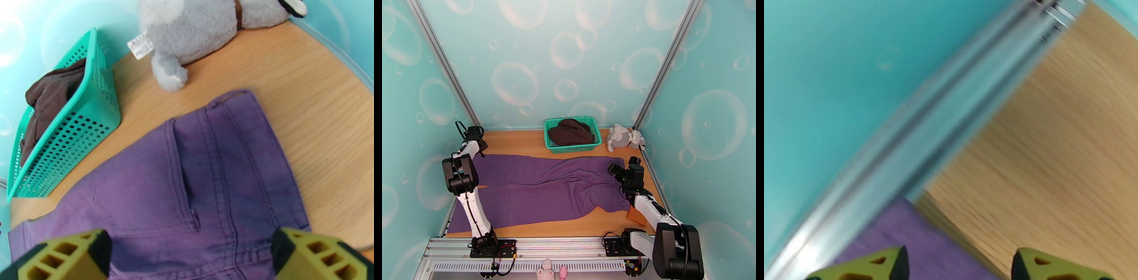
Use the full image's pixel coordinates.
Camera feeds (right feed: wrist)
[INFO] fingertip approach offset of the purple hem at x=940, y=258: 1.4 inches.
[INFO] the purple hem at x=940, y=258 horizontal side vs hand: Left.
